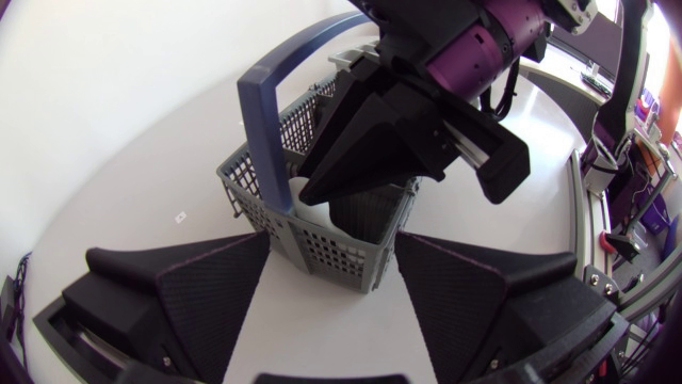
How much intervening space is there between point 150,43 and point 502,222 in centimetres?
80.4

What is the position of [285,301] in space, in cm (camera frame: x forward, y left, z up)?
(22.3, 4.8, -13.2)

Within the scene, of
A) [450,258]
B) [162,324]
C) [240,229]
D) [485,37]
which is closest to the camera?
[162,324]

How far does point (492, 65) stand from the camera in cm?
9.9

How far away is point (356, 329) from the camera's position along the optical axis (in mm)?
198

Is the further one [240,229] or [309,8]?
[309,8]

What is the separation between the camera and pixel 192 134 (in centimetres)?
45.2

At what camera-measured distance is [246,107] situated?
104 mm

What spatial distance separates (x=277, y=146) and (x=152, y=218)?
1.069 ft

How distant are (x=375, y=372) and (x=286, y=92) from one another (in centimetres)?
54.5

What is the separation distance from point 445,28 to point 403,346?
24.9 cm

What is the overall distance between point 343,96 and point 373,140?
0.048 meters

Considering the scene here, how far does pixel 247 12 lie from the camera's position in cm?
59.2

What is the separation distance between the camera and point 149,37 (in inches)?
15.95

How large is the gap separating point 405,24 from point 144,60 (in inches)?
25.31

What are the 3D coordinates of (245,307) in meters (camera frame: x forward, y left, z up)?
(0.072, 0.030, -0.047)

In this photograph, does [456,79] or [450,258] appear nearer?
[450,258]

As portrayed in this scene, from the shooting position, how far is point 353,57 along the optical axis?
56.3 centimetres

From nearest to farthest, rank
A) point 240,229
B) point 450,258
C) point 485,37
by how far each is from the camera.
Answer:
1. point 450,258
2. point 485,37
3. point 240,229

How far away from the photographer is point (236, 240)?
0.232ft

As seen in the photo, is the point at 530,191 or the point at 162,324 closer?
the point at 162,324

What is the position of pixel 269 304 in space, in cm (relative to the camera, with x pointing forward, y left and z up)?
(22.0, 6.5, -13.6)

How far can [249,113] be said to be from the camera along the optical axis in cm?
10.5
